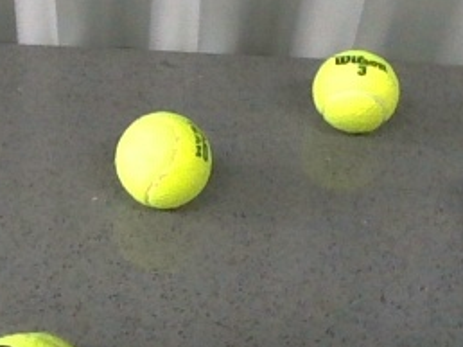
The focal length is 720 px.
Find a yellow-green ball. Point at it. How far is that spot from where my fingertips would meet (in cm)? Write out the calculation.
Where the fingertips would meet: at (196, 233), depth ≈ 10.2 cm
Yellow-green ball: at (164, 157), depth ≈ 48.0 cm
Forward = object depth - fingertip depth = 48.0 - 10.2 = 37.8 cm
Right of the fingertips ≈ 1.1 cm
Down from the fingertips ≈ 2.9 cm
Distance = sqrt(forward^2 + right^2 + down^2) = sqrt(37.8^2 + 1.1^2 + 2.9^2) = 37.9 cm
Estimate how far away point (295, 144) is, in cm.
59.0
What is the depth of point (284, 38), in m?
0.731
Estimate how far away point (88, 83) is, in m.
0.652
